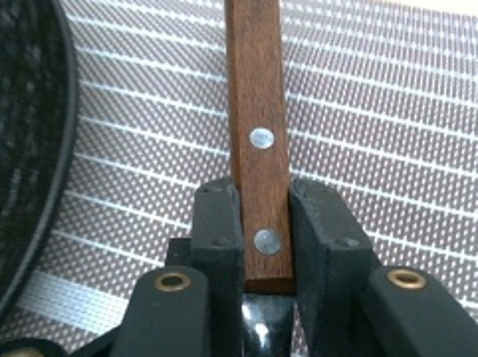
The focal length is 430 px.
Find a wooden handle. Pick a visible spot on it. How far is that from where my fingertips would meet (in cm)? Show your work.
Where the fingertips would meet: pixel (265, 251), depth ≈ 11.2 cm
Wooden handle: pixel (258, 161), depth ≈ 10.2 cm
Forward = object depth - fingertip depth = 10.2 - 11.2 = -1.0 cm
Right of the fingertips ≈ -0.2 cm
Down from the fingertips ≈ -2.2 cm
Distance = √(forward² + right² + down²) = √((-1.0)² + (-0.2)² + (-2.2)²) = 2.4 cm
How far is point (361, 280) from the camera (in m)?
0.077
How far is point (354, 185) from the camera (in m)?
0.126
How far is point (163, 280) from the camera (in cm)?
7.4
